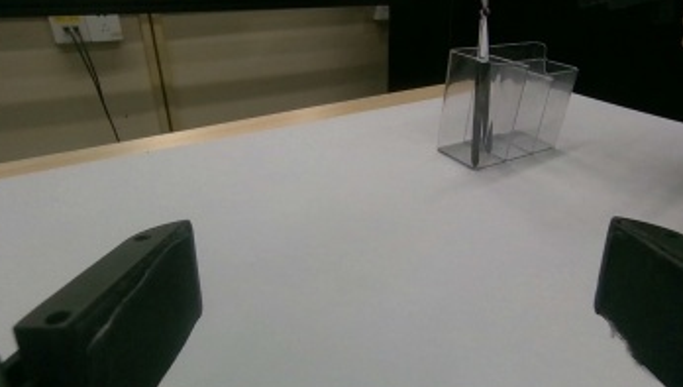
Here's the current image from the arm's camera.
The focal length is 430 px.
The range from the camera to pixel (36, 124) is 50.1 inches.
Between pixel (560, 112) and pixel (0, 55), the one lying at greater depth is pixel (0, 55).
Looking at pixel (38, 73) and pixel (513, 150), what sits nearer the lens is pixel (513, 150).
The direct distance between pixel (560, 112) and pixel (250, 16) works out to 51.1 inches.
